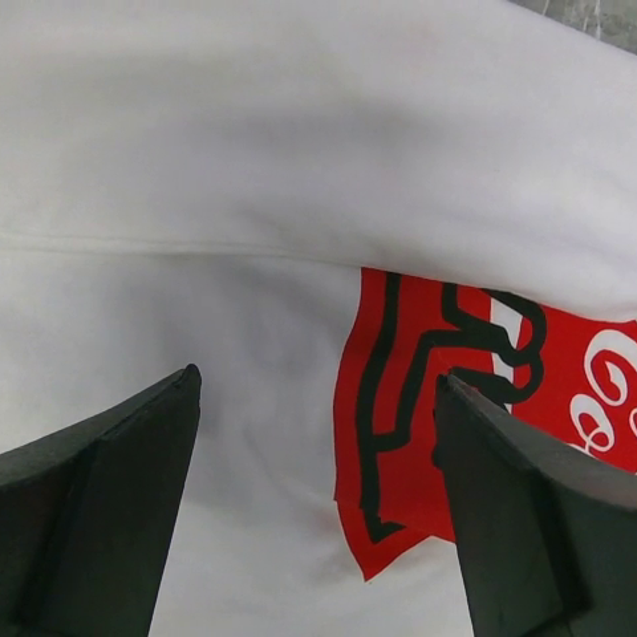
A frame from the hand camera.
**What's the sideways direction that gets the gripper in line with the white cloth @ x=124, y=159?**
Left

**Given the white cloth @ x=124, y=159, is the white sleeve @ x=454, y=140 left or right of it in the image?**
Right

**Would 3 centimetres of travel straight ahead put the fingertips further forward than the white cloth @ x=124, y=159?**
No

